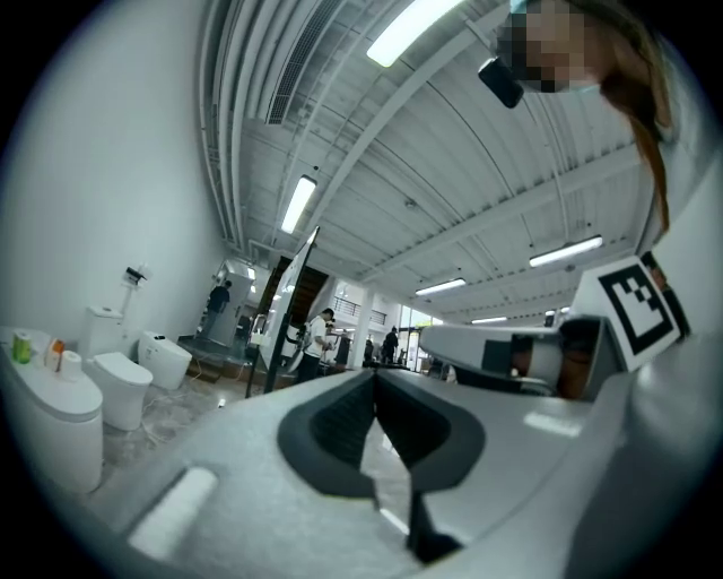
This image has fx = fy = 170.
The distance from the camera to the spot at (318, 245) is 3.25 metres.
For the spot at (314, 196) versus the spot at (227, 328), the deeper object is the spot at (227, 328).
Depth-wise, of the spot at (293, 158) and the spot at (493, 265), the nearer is the spot at (293, 158).
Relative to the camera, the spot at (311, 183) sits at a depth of 1.54 metres.
